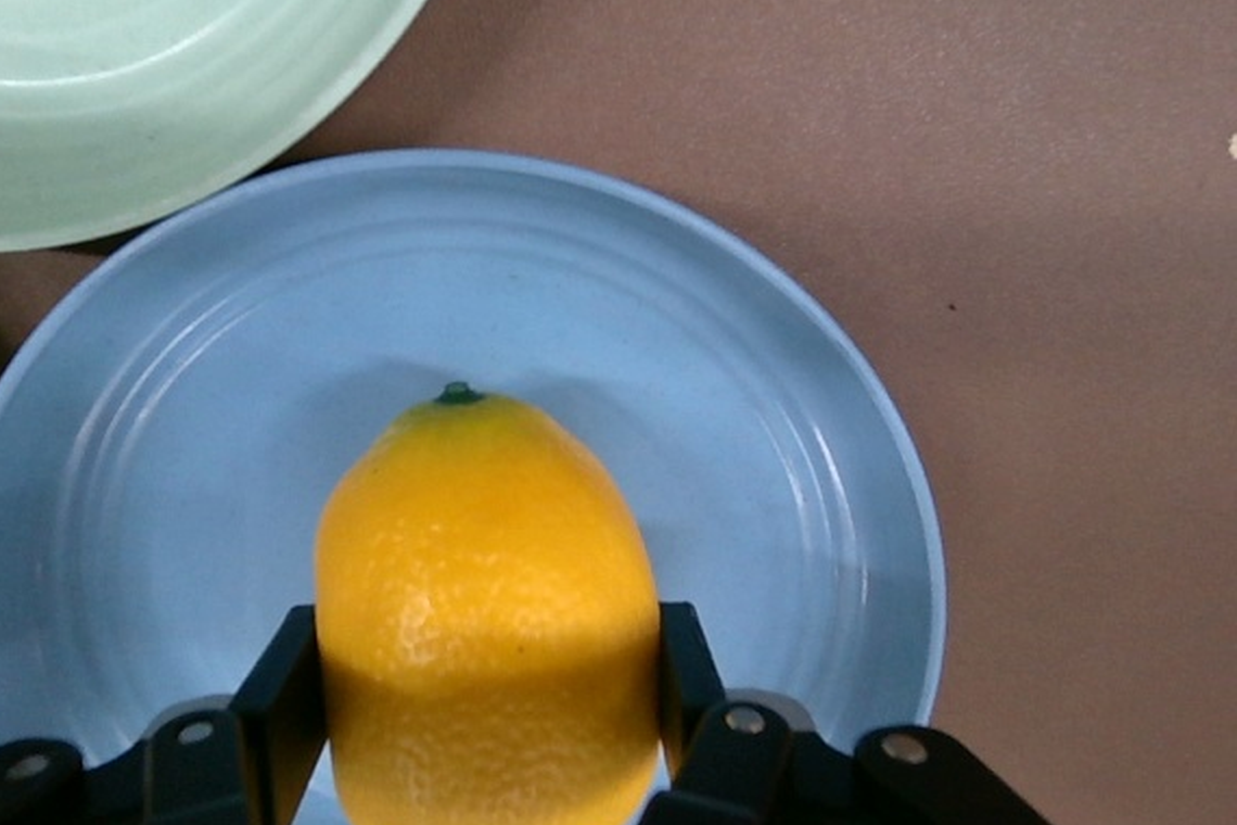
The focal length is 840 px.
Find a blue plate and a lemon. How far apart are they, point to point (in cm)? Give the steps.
Blue plate: pixel (168, 433), depth ≈ 17.2 cm
Lemon: pixel (487, 595), depth ≈ 12.8 cm
Gap in the image plane ≈ 7.2 cm
Depth gap = 17.2 - 12.8 = 4.4 cm
Straight-line distance = sqrt(gap in the image plane^2 + depth gap^2) = sqrt(7.2^2 + 4.4^2) = 8.4 cm
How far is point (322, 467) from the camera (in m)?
0.178
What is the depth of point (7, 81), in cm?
15.9
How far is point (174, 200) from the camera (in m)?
0.143
